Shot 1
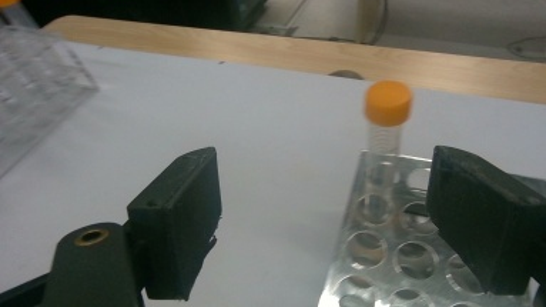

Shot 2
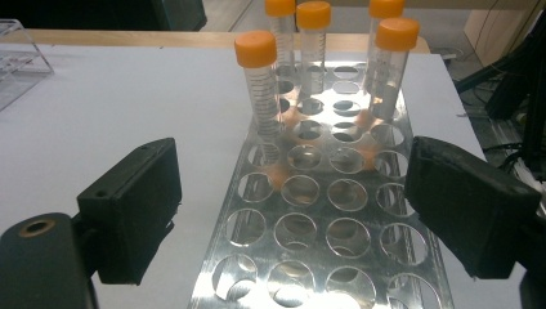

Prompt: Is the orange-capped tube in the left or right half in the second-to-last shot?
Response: right

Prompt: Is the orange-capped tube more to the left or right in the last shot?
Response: right

